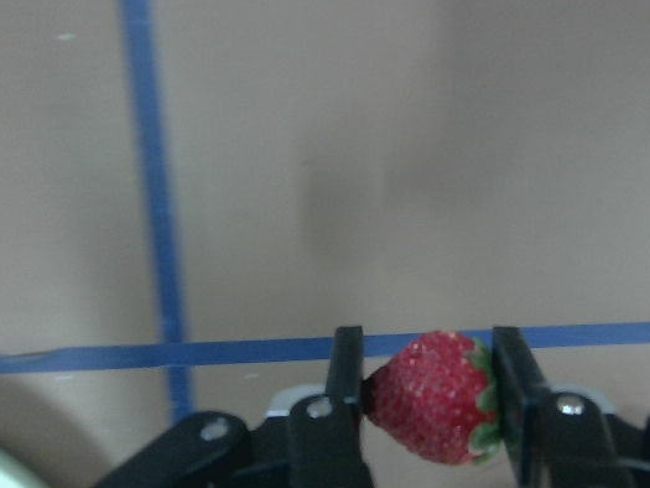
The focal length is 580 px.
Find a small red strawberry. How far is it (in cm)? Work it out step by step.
Location: (435, 395)
Endpoints: (423, 335), (437, 464)
Size in the image = √((437 − 423)² + (464 − 335)²) = 130 px
True size ≈ 3.1 cm
Depth = focal length × true size ÷ size in the image = 580 × 3.1 ÷ 130 = 13.8 cm
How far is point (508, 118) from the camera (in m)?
0.212
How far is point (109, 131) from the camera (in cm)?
19.2
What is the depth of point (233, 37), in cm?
19.1
